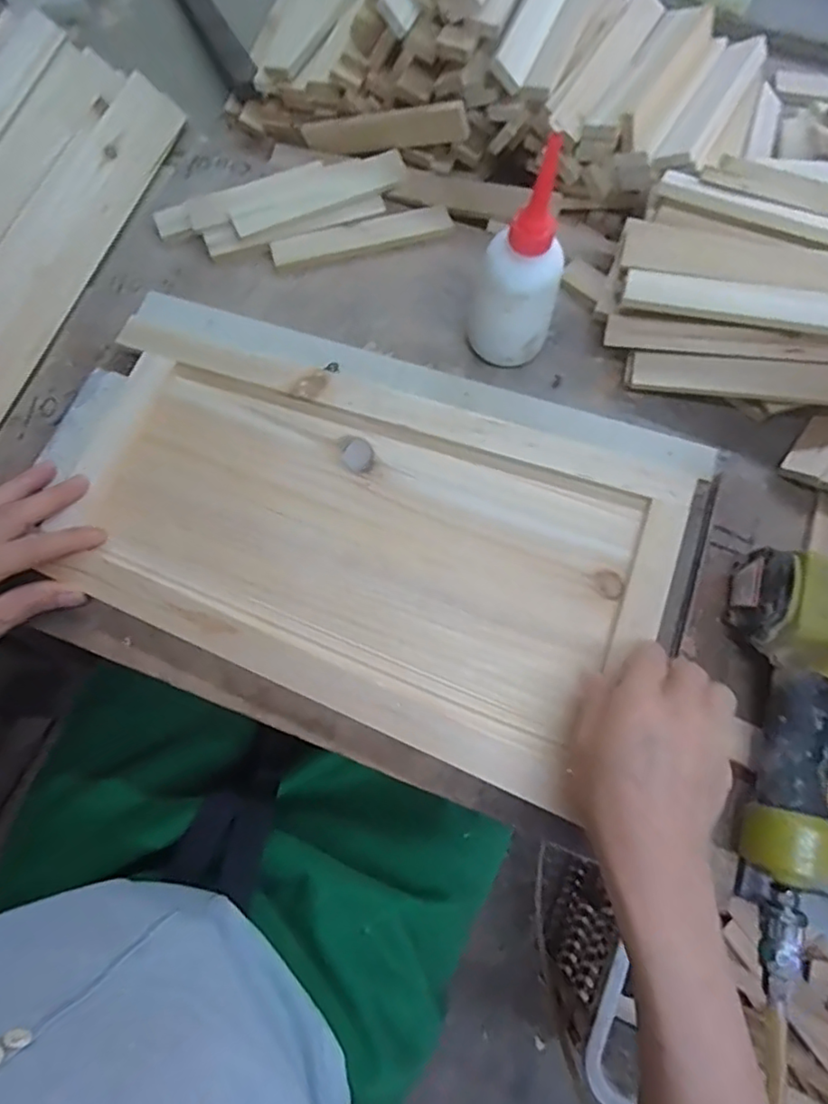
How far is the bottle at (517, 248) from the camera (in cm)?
41.2
